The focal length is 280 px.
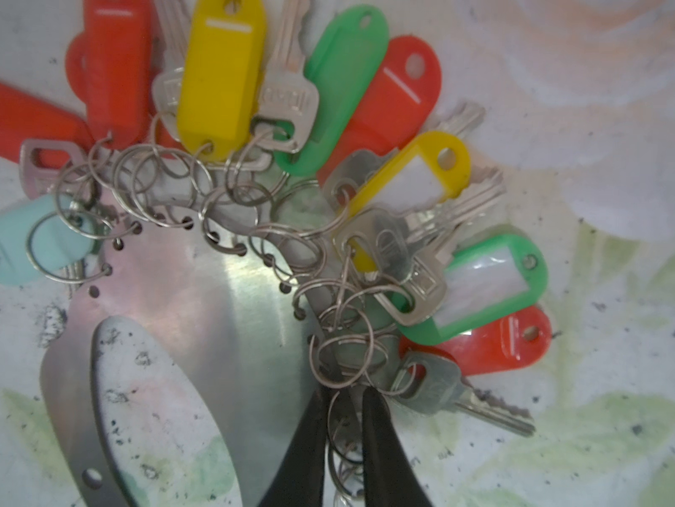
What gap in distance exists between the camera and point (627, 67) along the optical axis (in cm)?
7.8

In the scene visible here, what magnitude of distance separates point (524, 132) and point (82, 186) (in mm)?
144

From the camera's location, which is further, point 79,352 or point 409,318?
point 79,352

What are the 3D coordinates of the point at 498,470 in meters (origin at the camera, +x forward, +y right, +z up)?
(0.104, 0.058, -0.073)

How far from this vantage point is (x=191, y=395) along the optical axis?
0.364 feet

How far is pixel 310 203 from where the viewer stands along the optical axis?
9.4 cm

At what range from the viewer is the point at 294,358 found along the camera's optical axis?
0.099 metres

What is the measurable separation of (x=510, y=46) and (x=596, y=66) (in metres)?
0.025

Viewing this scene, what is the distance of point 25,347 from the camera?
4.51 inches

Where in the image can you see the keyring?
(214, 316)

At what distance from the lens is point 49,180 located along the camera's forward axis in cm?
10.0

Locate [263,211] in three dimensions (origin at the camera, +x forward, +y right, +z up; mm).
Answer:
(95, -25, 13)

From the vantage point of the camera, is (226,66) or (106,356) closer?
(226,66)

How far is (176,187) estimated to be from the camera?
9.8 centimetres

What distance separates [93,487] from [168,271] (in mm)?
96

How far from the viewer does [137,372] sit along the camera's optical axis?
112 millimetres

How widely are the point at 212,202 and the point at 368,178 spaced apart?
5.2 cm
